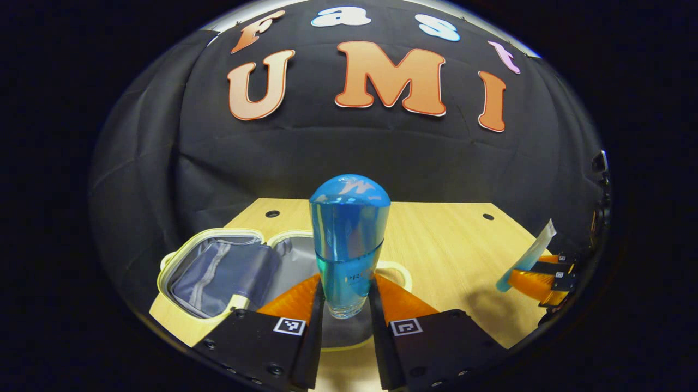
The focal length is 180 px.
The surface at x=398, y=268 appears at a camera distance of 0.307 m.
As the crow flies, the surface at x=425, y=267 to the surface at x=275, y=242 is 0.373 m.
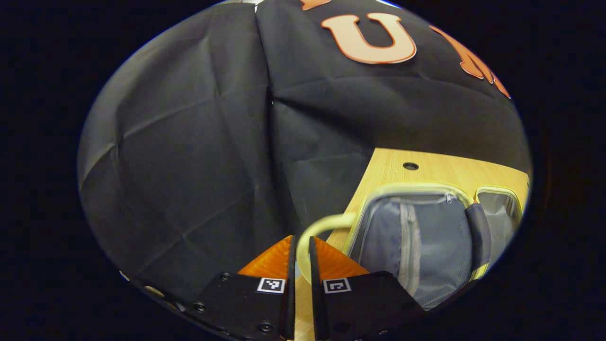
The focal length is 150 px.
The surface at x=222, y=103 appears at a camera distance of 0.381 m.
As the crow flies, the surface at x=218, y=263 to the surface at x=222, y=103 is 0.670 m.
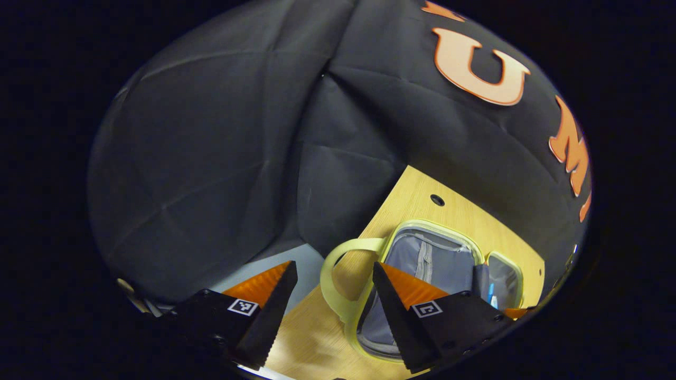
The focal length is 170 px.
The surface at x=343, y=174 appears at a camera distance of 0.677 m.
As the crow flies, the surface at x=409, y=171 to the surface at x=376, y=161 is 0.126 m.
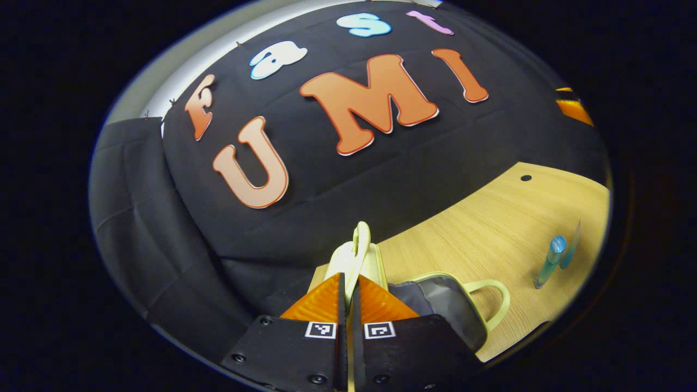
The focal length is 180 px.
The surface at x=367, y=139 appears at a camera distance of 0.524 m.
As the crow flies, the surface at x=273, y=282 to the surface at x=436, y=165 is 0.942 m.
